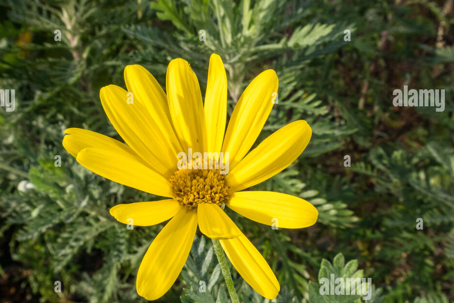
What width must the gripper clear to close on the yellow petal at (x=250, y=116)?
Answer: 7 millimetres.
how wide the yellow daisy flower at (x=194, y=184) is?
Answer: 58 millimetres.
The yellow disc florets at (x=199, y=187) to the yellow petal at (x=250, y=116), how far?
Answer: 20 millimetres.
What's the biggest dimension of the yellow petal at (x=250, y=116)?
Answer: 24 millimetres.
